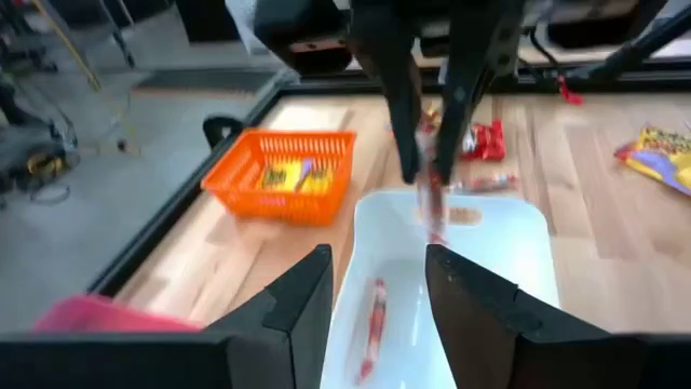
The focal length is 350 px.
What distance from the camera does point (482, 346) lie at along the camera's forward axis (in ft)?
0.23

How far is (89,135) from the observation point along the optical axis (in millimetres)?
2705

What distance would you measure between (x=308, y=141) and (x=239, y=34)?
3718 millimetres

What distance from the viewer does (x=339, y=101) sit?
594 millimetres

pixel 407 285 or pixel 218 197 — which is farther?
pixel 218 197

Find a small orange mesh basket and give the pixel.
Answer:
(279, 172)

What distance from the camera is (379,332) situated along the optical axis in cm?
27.1

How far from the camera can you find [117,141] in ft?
8.44

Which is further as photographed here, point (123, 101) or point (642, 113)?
point (123, 101)

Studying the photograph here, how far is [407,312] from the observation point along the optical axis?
28.8cm

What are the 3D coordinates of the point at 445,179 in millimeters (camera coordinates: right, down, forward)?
(46, -8, 167)

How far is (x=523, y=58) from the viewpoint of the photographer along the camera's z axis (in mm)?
554

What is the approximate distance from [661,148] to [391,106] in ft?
1.21

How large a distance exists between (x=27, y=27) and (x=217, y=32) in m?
2.06

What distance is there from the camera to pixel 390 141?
1.596 ft

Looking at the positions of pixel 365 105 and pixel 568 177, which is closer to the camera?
pixel 568 177

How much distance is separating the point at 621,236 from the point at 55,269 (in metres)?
2.16

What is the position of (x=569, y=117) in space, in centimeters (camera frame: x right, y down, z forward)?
(29.5, -10.7, 46.2)
